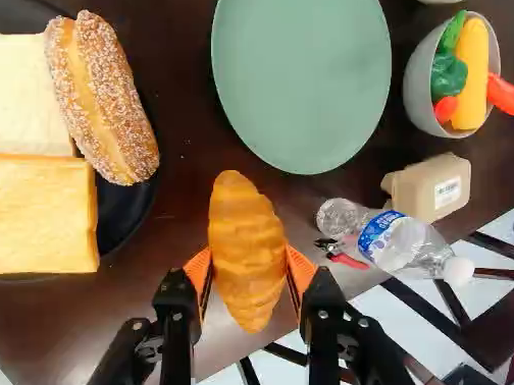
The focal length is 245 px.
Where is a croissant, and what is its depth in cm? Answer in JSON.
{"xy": [249, 251], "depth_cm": 16.9}
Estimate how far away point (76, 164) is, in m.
0.211
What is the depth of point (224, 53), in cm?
26.1
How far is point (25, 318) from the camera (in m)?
0.258
